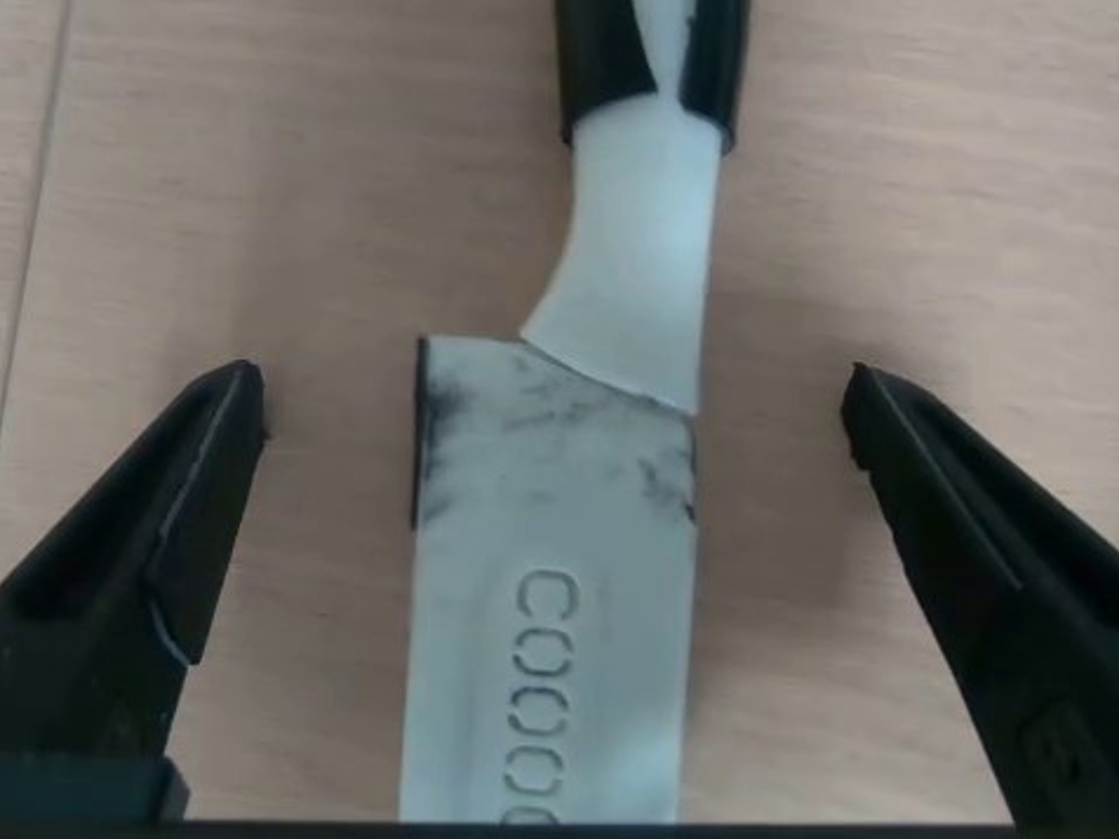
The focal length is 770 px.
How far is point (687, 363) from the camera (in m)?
0.131
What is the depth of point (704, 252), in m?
0.133
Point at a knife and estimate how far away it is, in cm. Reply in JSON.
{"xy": [555, 431], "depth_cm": 12.7}
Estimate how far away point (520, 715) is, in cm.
12.4
